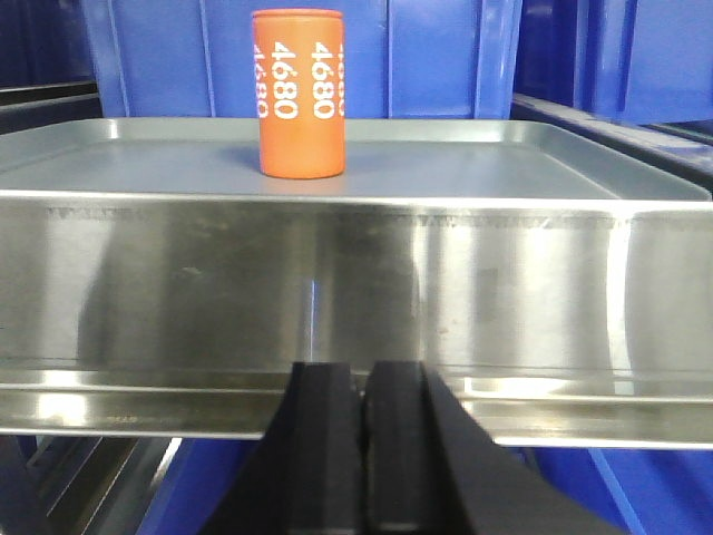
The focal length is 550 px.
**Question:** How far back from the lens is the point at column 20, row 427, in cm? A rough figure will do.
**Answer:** 23 centimeters

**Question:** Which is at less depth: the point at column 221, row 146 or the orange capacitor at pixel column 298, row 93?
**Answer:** the orange capacitor at pixel column 298, row 93

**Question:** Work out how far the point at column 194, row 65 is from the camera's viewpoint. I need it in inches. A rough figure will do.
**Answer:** 17 inches

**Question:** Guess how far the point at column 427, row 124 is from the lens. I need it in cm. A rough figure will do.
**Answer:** 42 centimeters

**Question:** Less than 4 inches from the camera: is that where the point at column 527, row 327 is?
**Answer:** no

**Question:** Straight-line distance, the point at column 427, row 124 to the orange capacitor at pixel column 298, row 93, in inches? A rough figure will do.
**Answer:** 7 inches

